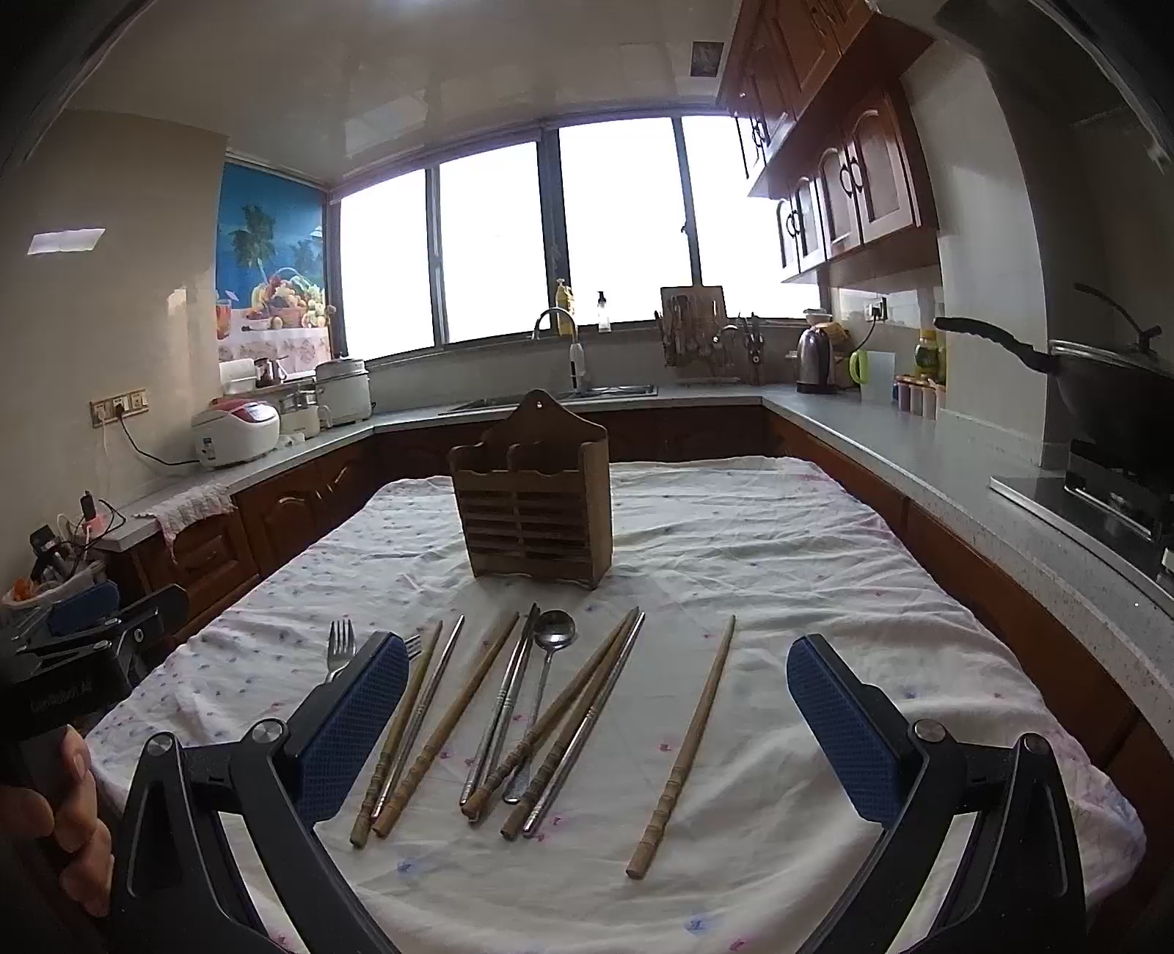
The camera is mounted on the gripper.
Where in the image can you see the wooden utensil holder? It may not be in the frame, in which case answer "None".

533,505

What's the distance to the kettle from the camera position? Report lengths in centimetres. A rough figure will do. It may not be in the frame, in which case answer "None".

134 centimeters.

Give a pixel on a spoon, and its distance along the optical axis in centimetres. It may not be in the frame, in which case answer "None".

554,630, 35 centimeters

